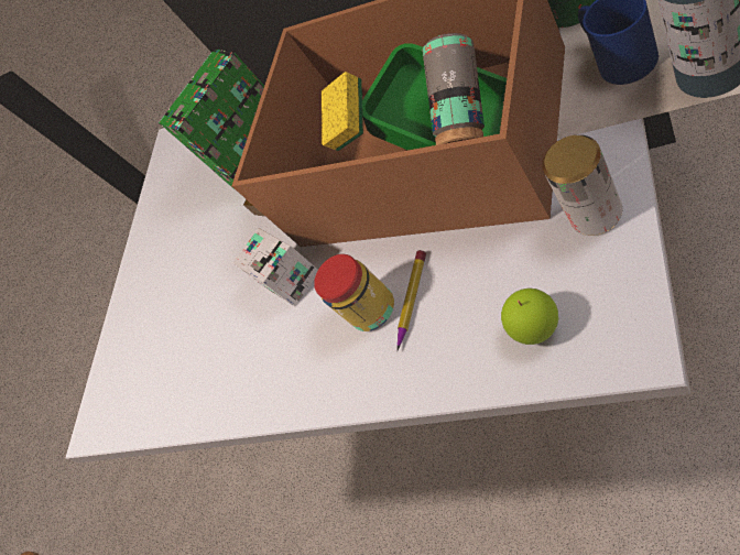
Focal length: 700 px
Which would the camera see as farther away: the marker @ column 410, row 296 or the can @ column 583, row 184?
Answer: The marker
camera to the sponge @ column 341, row 111 distance pls
Answer: 0.956 m
Looking at this photo, what's the depth of the mug @ column 622, row 47?
Answer: 0.880 m
